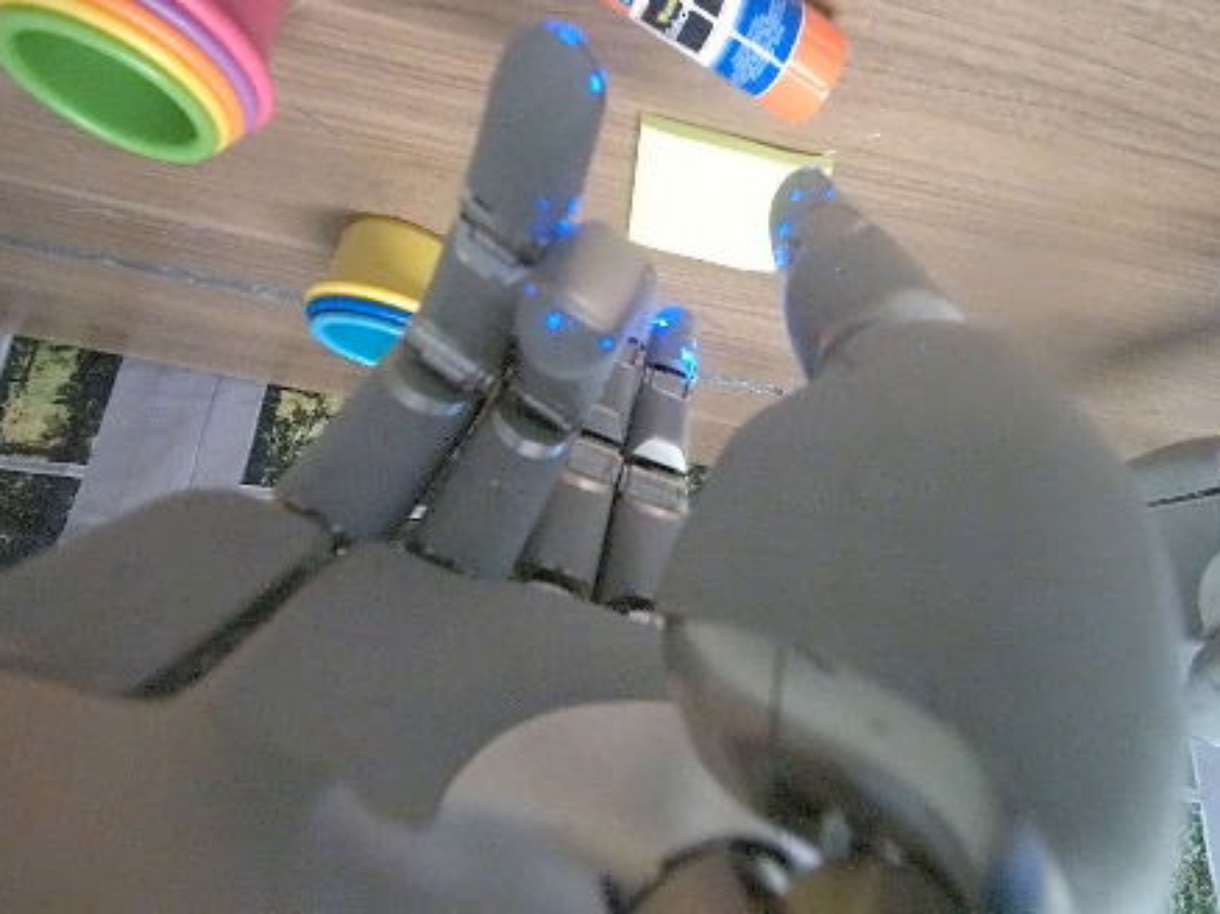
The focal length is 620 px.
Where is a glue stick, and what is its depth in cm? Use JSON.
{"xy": [672, 4], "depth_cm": 16.4}
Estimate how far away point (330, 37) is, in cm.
22.7
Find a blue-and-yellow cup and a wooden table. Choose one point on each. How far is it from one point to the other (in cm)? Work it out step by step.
Blue-and-yellow cup: at (382, 288), depth ≈ 31.4 cm
Wooden table: at (1215, 79), depth ≈ 18.6 cm
Gap in the image plane ≈ 31.0 cm
Depth gap = 31.4 - 18.6 = 12.8 cm
Straight-line distance = √(gap in the image plane² + depth gap²) = √(31.0² + 12.8²) = 33.5 cm
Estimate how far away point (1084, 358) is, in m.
0.352
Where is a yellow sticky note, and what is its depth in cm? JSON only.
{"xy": [711, 190], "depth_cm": 26.4}
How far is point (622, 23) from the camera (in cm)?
20.2
